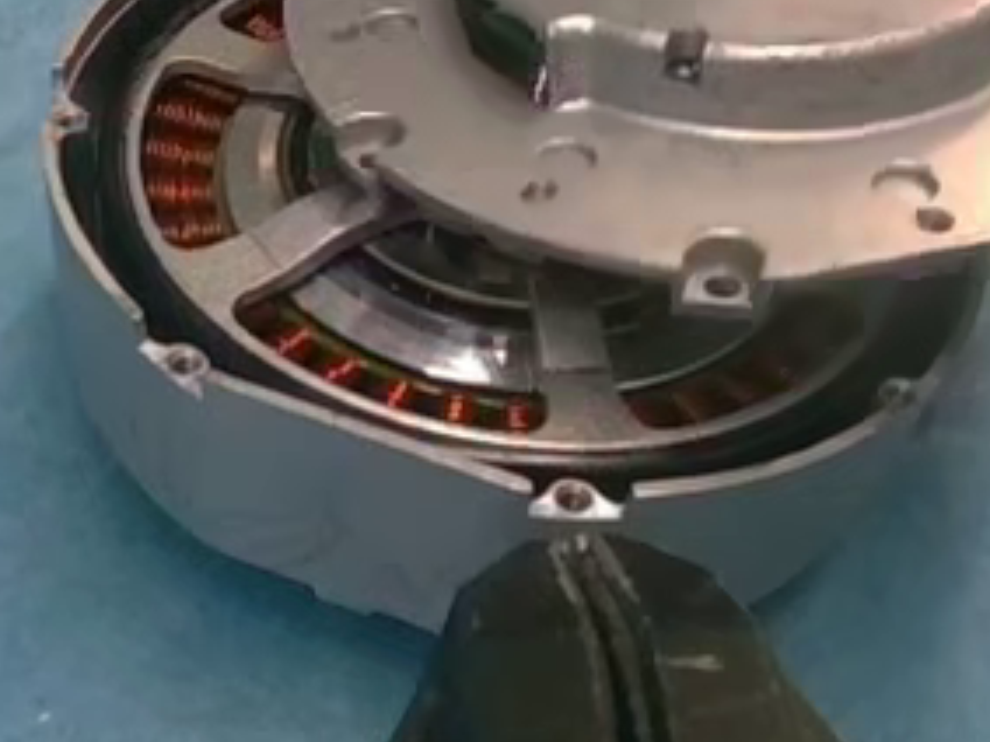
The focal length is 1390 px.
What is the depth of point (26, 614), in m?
0.134
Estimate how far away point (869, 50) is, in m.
0.108
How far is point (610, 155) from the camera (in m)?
0.112
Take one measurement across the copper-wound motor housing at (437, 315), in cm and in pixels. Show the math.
True size ≈ 8.5 cm
Edge pixels: (60, 99), (831, 542)
Apparent size = √((831 - 60)² + (542 - 99)²) = 889 px
